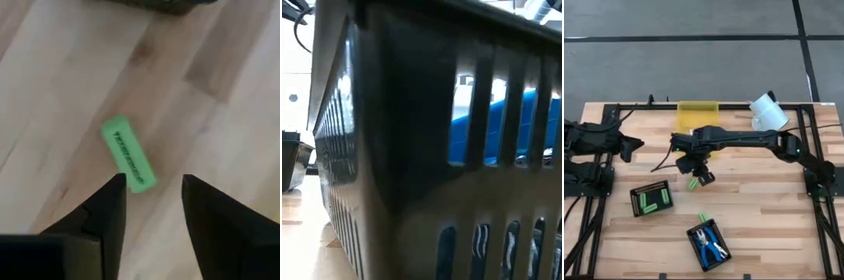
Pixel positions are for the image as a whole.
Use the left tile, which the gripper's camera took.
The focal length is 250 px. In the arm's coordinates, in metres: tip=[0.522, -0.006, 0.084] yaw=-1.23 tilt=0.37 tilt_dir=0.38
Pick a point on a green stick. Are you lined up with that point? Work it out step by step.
Green stick: at (127, 152)
Where the gripper would land: (147, 167)
Offset right in the image ≈ -0.014 m
Offset up in the image ≈ 0.010 m
Image right, in the arm's axes = (cos(yaw), sin(yaw)) = (cos(-1.23), sin(-1.23)) = (0.334, -0.942)
Image up, in the arm's axes = (-sin(yaw), cos(yaw)) = (0.942, 0.334)
Move = offset right * image right + offset up * image up = -0.014 * (0.334, -0.942) + 0.010 * (0.942, 0.334) = (0.005, 0.017) m
New position = tip + move = (0.522, -0.006) + (0.005, 0.017) = (0.527, 0.011) m
Length of the move = sqrt(0.005^2 + 0.017^2) = 0.018 m
Lined up (within 0.02 m)? 0.018 < 0.02, so yes
